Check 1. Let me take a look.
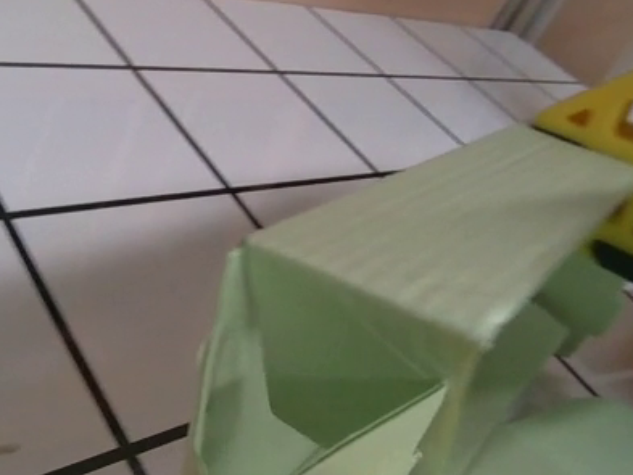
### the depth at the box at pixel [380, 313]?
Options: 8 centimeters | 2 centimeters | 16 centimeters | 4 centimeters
8 centimeters

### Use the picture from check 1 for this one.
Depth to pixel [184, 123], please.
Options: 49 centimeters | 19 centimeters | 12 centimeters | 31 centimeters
31 centimeters

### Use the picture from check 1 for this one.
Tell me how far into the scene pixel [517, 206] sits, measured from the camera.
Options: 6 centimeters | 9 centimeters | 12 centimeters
12 centimeters

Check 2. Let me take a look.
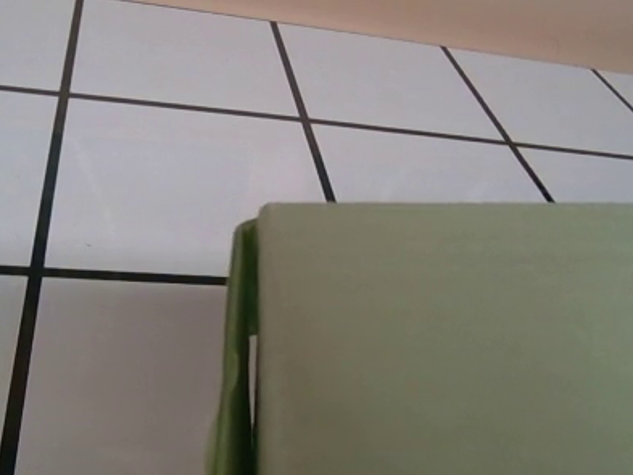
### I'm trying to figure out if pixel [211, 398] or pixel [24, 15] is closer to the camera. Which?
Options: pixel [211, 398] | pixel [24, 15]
pixel [211, 398]

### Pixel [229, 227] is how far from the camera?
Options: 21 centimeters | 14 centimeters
21 centimeters

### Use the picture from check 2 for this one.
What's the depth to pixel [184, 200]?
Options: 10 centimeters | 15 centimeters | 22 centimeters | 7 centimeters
22 centimeters

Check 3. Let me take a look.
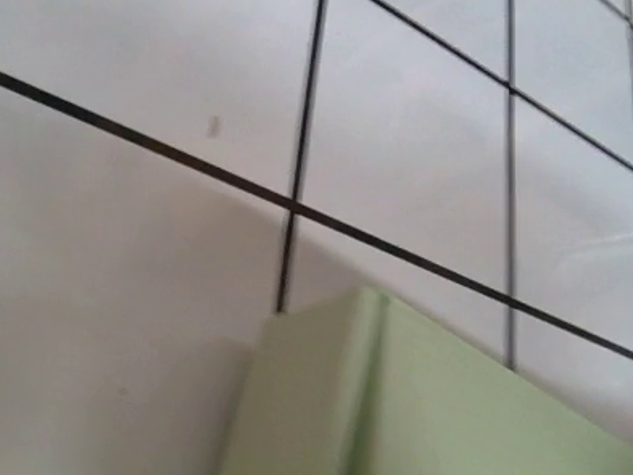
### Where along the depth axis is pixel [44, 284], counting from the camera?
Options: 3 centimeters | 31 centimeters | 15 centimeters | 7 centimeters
15 centimeters

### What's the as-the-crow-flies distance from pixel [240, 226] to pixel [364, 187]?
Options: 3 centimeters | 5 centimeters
5 centimeters

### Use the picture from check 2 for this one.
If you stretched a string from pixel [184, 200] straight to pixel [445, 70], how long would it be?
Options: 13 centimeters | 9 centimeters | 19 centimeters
19 centimeters

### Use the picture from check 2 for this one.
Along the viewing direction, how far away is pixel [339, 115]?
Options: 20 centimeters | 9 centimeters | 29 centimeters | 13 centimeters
29 centimeters

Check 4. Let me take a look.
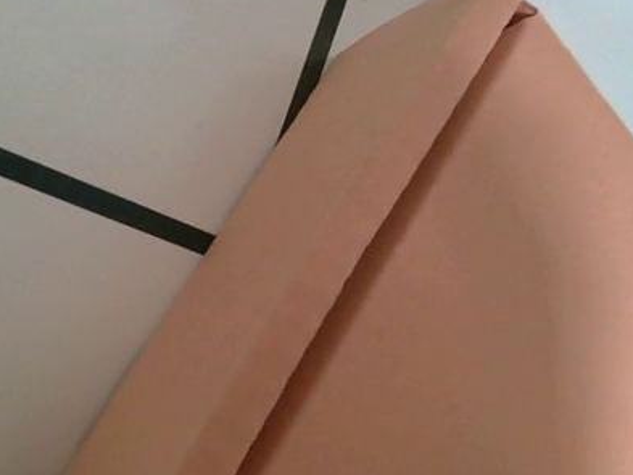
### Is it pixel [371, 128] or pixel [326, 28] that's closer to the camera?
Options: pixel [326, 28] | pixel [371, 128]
pixel [371, 128]

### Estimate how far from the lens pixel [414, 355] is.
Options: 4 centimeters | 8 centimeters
8 centimeters

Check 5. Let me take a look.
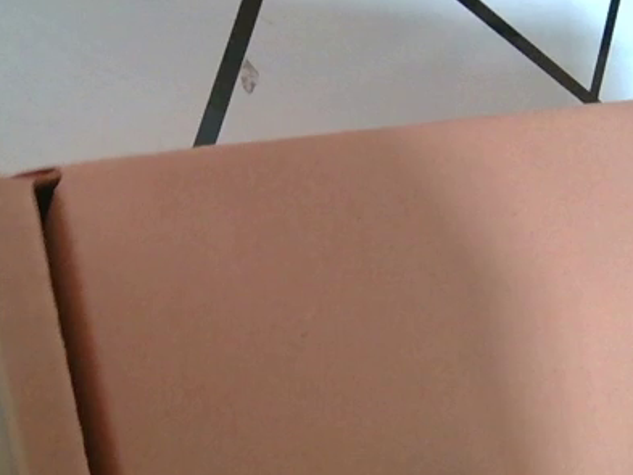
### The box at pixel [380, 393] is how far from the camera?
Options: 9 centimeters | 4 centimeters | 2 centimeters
9 centimeters

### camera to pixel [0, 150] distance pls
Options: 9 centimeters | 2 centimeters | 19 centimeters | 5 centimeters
9 centimeters

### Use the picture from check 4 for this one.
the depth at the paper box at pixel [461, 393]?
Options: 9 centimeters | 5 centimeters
9 centimeters

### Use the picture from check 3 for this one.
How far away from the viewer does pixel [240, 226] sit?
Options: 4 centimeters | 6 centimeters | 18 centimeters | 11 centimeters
18 centimeters

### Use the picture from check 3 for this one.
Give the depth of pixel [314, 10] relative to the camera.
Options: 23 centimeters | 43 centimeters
23 centimeters

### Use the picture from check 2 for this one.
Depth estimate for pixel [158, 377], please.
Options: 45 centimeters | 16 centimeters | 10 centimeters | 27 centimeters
16 centimeters

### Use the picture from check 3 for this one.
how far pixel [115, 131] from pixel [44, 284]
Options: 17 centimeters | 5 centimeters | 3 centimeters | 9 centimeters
5 centimeters

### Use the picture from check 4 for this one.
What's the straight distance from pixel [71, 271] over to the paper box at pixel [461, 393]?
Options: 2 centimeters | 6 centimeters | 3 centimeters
6 centimeters

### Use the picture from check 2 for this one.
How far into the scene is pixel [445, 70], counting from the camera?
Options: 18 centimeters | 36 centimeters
36 centimeters

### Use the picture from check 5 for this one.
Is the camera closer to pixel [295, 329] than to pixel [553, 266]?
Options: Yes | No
Yes

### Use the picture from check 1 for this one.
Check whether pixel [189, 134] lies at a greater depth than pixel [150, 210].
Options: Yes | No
Yes

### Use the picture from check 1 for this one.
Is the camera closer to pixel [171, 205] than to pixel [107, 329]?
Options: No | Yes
No

